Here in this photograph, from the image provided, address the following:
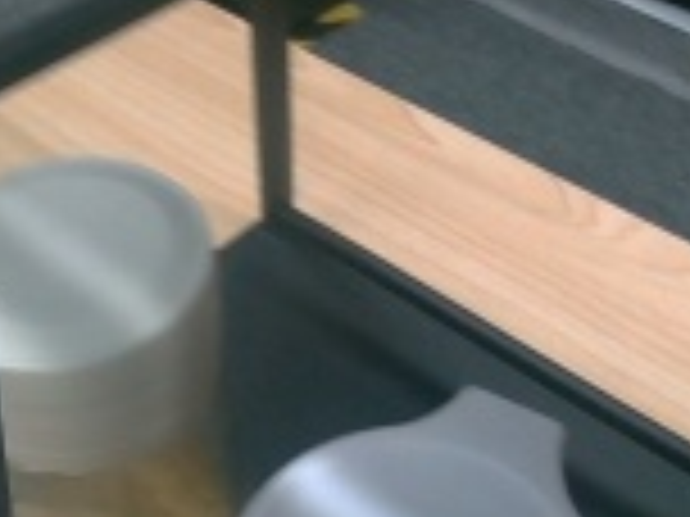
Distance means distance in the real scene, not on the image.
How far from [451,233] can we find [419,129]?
7.5cm

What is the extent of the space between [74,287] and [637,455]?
204 millimetres

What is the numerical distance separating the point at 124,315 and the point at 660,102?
154.5 cm

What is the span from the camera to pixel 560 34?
5.801ft

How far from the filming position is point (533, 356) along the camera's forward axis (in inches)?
13.83

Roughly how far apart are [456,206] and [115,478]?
24.9cm

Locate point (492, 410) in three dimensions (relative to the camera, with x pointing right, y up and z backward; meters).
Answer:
(0.049, -0.050, -0.324)

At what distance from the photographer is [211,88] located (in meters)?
0.510

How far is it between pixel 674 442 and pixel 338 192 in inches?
7.34

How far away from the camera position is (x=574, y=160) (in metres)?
1.493

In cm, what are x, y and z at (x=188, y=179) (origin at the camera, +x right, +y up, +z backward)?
(-7.2, 3.6, -45.9)

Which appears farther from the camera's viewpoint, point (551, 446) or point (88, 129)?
point (88, 129)

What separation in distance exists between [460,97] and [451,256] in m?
1.237

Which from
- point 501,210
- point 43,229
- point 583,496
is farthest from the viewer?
point 501,210

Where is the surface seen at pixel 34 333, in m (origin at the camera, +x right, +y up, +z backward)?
(-0.060, -0.015, -0.193)

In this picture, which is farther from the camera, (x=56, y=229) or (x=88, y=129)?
(x=88, y=129)

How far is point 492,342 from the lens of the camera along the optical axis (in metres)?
0.356

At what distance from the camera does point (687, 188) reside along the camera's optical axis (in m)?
1.446

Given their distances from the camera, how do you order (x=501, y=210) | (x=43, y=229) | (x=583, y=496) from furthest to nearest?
(x=501, y=210) → (x=583, y=496) → (x=43, y=229)

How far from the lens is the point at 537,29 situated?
1.777 m

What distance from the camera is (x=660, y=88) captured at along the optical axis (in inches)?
64.60

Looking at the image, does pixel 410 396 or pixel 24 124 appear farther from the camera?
pixel 24 124

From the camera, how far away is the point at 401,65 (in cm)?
168.8
